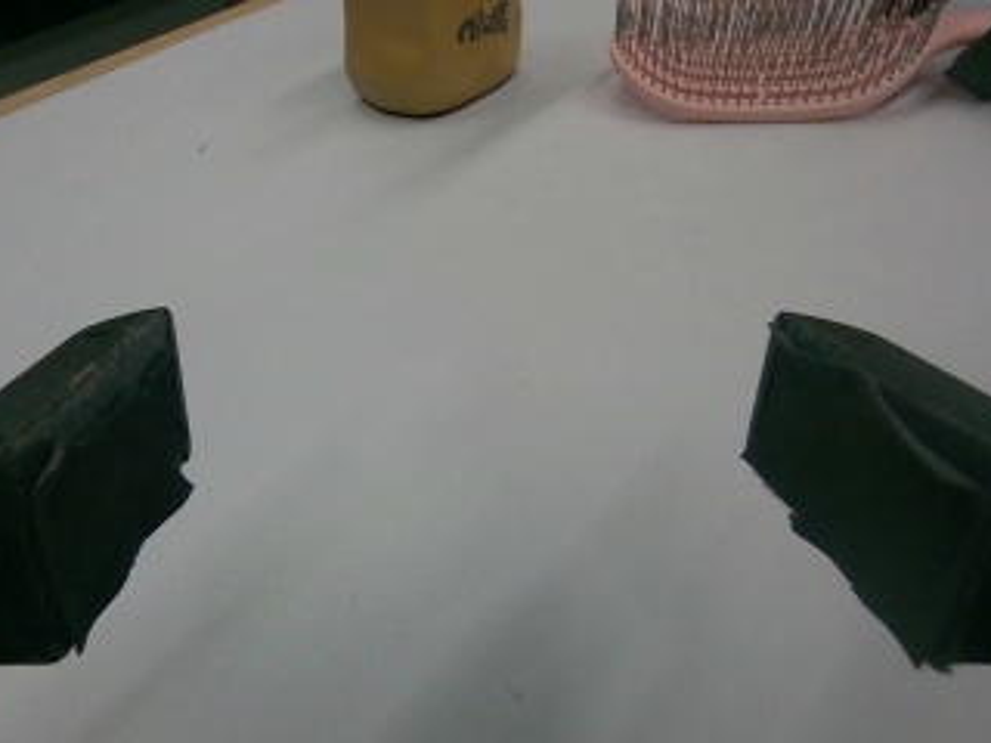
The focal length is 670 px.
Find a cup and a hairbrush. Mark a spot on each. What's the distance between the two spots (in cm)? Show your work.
Cup: pixel (435, 54), depth ≈ 28.0 cm
Hairbrush: pixel (775, 60), depth ≈ 26.3 cm
Gap across the image ≈ 13.5 cm
Depth gap = 28.0 − 26.3 = 1.7 cm
Total distance = √(gap across the image² + depth gap²) = √(13.5² + 1.7²) = 13.6 cm
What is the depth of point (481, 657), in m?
0.13
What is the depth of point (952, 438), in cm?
6.7
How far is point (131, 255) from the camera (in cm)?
25.0
